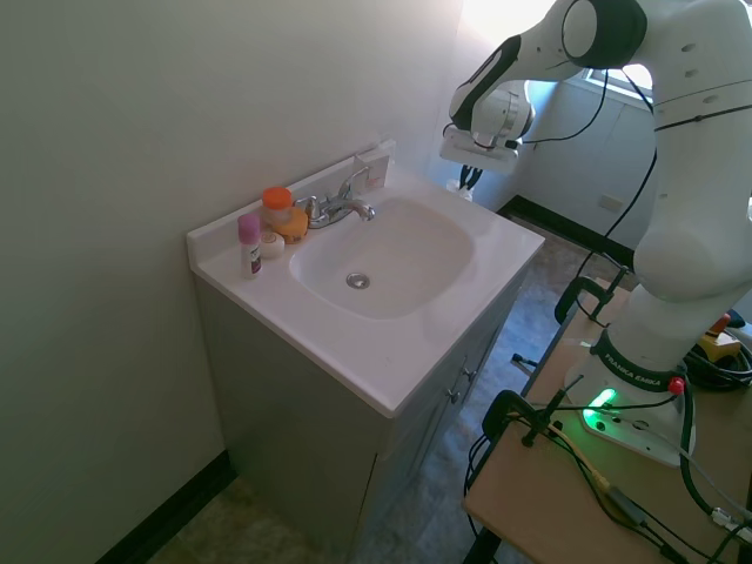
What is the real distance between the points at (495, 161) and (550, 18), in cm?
42.3
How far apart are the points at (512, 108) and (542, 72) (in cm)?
16.2
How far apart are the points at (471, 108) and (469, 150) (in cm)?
21.6
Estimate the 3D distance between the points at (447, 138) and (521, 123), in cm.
21.1
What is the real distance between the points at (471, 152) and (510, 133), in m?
0.168
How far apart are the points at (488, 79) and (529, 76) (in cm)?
7.9
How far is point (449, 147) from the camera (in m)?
1.169
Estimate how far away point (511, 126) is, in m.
0.994
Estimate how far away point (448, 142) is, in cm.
116.1
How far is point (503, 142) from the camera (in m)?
1.124
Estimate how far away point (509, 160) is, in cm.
117.0
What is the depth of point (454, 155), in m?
1.182
